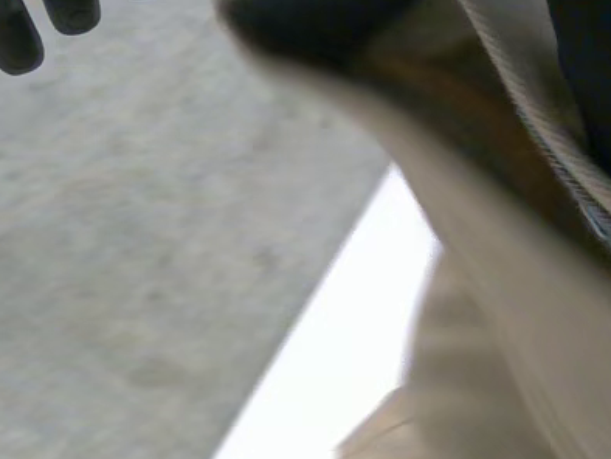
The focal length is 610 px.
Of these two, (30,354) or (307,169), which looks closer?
(30,354)

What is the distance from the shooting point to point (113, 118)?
686 millimetres

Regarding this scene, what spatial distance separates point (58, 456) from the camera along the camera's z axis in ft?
1.95

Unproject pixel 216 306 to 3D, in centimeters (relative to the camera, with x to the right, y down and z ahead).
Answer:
(-10.2, 8.7, 69.2)

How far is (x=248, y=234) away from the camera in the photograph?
0.73m

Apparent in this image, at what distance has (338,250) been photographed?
0.77 m

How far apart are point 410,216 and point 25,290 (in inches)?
16.08

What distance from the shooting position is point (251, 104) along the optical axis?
2.496 ft

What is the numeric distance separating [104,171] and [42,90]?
0.378ft

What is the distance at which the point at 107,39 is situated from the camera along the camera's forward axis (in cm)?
70.1

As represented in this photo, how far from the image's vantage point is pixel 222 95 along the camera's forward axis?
748mm

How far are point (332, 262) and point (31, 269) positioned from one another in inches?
13.76

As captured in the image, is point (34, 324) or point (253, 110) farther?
point (253, 110)

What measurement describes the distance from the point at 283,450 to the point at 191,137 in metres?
0.38

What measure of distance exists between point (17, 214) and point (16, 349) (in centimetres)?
14.1

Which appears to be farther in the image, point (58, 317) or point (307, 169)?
point (307, 169)

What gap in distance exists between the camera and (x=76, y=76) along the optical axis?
677 millimetres

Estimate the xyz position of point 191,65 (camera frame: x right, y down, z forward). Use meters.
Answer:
(-0.141, -0.203, 0.739)

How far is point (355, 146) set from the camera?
812 millimetres

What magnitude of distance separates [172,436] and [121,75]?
1.359 feet

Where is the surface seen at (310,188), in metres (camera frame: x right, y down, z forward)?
(0.006, -0.052, 0.772)
